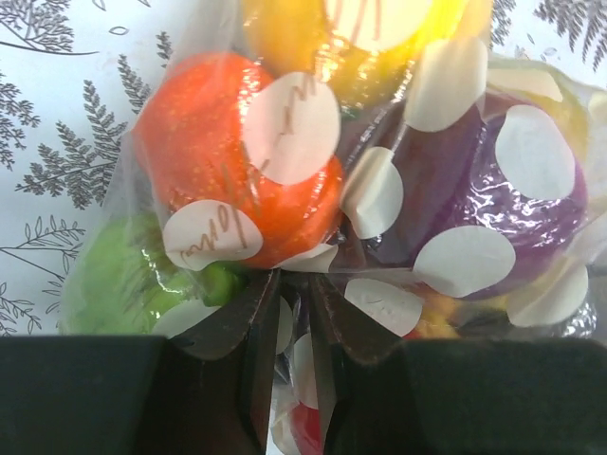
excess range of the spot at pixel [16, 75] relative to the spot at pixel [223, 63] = 4.1 cm
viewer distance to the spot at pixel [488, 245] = 11.1 cm
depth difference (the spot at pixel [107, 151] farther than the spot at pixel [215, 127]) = 6.0 cm
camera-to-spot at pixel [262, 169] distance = 10.1 cm
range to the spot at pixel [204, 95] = 10.4 cm
